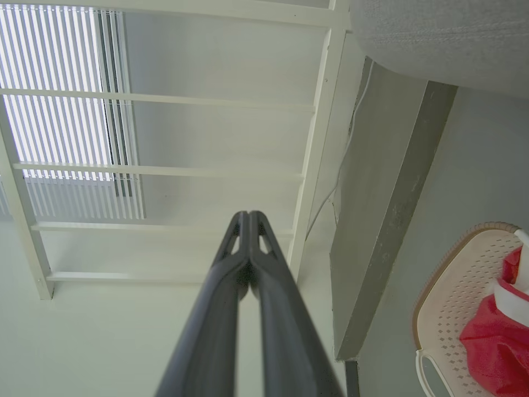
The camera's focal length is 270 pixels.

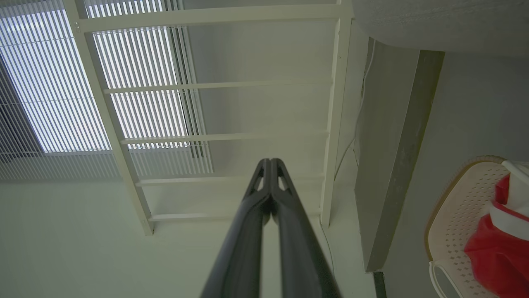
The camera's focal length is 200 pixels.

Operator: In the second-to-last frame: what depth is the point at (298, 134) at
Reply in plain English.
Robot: Depth: 33.2 in.
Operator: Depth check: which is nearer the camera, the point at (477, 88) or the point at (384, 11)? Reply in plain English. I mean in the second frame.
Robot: Going with the point at (384, 11).
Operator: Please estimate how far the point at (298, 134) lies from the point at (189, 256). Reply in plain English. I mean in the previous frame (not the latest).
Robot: Looks like 22.6 in.
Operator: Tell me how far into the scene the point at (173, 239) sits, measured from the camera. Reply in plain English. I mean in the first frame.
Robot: Roughly 38.5 in.
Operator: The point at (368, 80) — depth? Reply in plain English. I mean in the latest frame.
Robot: About 28.8 in from the camera.
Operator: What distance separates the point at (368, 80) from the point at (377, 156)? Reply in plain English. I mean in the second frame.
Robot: That's roughly 10.9 in.
